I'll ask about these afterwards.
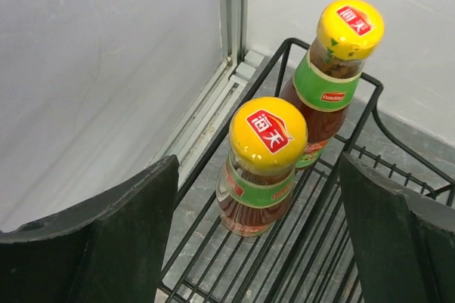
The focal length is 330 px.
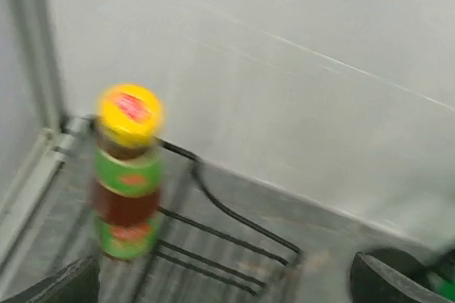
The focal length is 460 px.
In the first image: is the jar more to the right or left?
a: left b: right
b

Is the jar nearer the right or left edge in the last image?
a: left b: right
a

